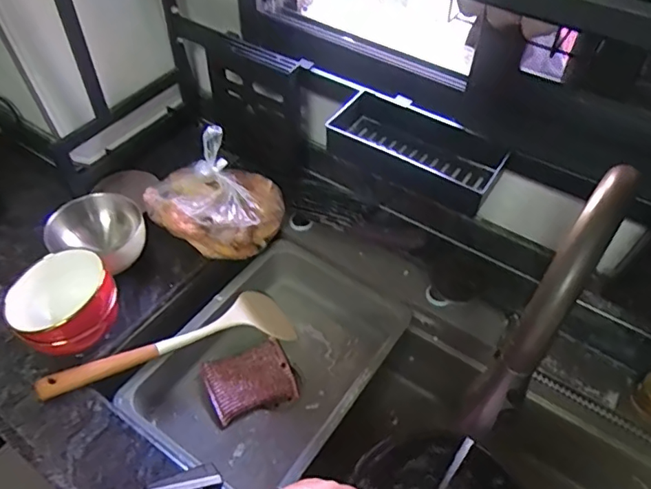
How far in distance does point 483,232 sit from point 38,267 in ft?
1.99

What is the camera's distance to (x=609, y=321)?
74.8cm

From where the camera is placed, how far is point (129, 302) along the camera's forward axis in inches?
29.39

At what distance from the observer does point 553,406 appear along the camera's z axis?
0.74m

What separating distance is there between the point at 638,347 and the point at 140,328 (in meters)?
0.67

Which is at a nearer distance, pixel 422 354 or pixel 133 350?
pixel 133 350

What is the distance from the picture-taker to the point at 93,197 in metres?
0.79

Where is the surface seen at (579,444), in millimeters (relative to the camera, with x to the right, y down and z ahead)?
(361, 285, 753)

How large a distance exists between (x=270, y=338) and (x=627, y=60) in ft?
1.91

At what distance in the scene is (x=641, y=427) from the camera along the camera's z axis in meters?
0.65

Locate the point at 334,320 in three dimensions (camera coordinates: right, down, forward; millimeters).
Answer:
(15, 124, 863)

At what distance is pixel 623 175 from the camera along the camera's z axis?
15.99 inches

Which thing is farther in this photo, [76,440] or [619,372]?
[619,372]

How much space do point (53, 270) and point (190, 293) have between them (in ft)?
0.62

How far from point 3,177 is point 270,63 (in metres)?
0.53

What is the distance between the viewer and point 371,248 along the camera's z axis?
81.3cm

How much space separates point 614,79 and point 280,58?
17.15 inches

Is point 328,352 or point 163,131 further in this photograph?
point 163,131

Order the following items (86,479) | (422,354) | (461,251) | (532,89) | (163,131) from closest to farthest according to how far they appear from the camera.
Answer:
(86,479) < (532,89) < (461,251) < (422,354) < (163,131)

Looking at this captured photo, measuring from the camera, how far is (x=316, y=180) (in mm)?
934

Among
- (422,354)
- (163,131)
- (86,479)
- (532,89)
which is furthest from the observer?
(163,131)

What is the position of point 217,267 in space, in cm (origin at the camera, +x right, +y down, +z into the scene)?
(-16.2, 3.5, 79.5)

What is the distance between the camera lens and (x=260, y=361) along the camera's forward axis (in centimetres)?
78.6
